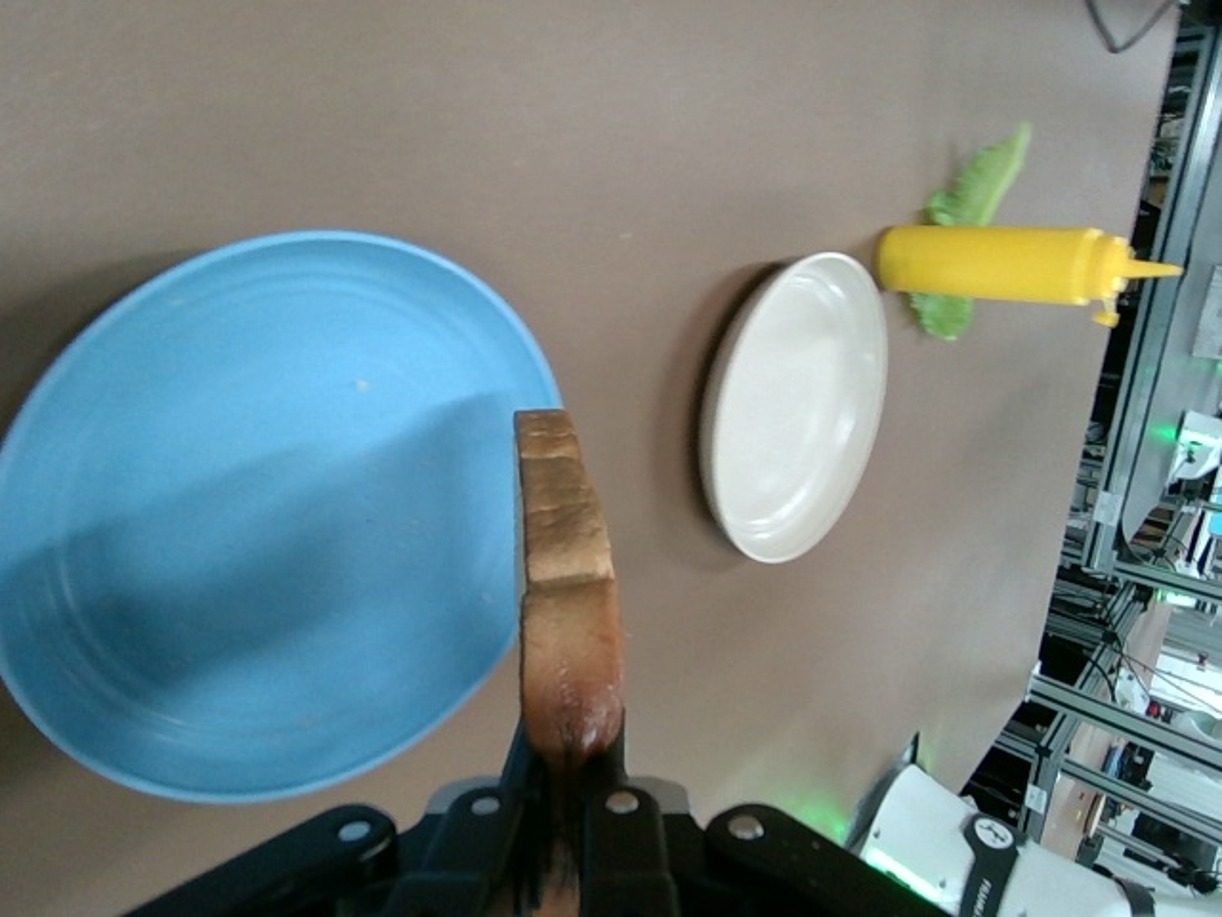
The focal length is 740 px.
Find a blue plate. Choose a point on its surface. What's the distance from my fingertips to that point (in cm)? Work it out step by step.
Where the fingertips would meet: at (570, 746), depth ≈ 16.4 cm
Blue plate: at (260, 568), depth ≈ 25.9 cm
Ahead = object depth - fingertip depth = 25.9 - 16.4 = 9.5 cm
Right of the fingertips ≈ -11.5 cm
Down from the fingertips ≈ -2.7 cm
Total distance = √(ahead² + right² + down²) = √(9.5² + (-11.5)² + (-2.7)²) = 15.2 cm
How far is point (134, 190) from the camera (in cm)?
21.6
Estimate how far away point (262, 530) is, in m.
0.256
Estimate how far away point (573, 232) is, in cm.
34.0
